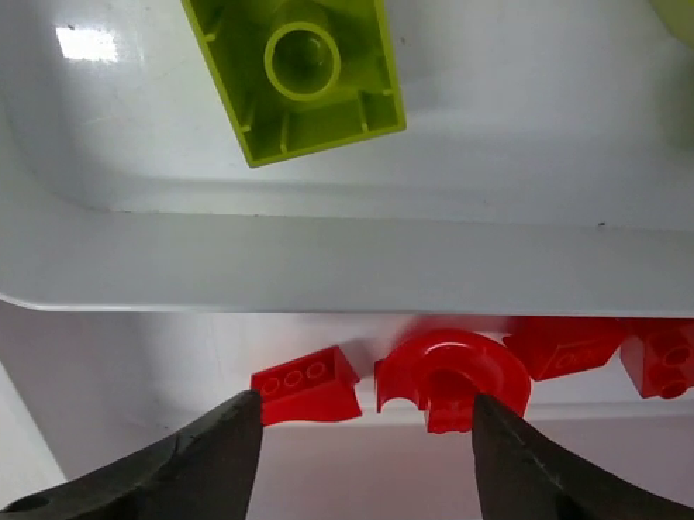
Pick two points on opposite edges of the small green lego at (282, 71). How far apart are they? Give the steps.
True size ≈ 3.1 cm
Edges: (215, 84), (391, 51)
Size in pixels = √((391 − 215)² + (84 − 51)²) = 179 px
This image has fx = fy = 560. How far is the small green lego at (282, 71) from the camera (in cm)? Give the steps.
Depth = focal length × true size / size in pixels = 560 × 3.1 / 179 = 9.7 cm
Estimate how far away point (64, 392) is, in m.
0.14
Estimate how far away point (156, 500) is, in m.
0.08
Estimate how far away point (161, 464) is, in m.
0.09
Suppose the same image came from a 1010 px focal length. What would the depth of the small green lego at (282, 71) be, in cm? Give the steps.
Depth = focal length × true size / size in pixels = 1010 × 3.1 / 179 = 17.5 cm
